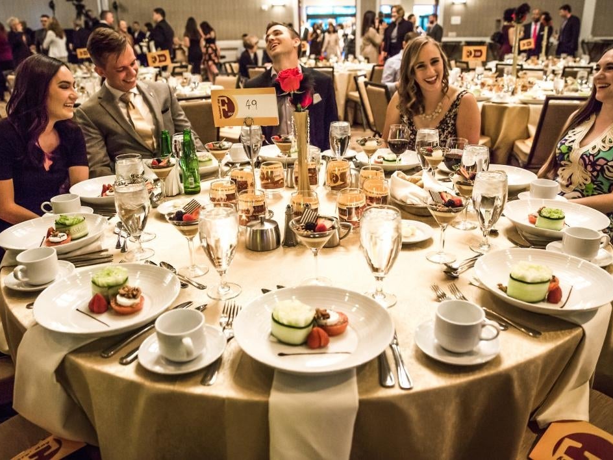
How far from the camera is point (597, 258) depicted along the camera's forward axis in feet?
4.37

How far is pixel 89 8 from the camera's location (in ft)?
47.7

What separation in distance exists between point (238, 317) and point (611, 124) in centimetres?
204

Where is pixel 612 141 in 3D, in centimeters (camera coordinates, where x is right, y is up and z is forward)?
(137, 40, 213)

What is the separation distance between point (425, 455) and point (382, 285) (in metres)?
0.43

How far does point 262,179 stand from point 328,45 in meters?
10.3

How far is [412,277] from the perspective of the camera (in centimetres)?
130

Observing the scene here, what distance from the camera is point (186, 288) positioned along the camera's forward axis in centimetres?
128

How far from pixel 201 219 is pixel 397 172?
0.93m

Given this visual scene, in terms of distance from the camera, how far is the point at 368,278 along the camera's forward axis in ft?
4.27

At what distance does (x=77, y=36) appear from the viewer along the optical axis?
1025 centimetres

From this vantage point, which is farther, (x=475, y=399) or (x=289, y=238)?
(x=289, y=238)

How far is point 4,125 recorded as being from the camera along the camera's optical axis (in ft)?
6.98

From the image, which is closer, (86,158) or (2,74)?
(86,158)

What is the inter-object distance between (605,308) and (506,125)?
3.51 m

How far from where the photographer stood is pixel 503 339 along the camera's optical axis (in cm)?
102

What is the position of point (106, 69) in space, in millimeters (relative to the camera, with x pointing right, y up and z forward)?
(-1084, 873, 2644)

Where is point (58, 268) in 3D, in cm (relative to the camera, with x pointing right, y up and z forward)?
(-67, -10, 132)

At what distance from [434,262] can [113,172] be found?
201cm

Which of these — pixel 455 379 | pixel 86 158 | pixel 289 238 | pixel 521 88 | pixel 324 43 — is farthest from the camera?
pixel 324 43

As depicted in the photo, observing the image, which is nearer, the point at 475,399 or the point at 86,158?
the point at 475,399

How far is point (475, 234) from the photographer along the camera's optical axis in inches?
62.5

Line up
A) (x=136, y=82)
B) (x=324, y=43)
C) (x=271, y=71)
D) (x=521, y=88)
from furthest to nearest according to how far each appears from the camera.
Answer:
1. (x=324, y=43)
2. (x=521, y=88)
3. (x=271, y=71)
4. (x=136, y=82)
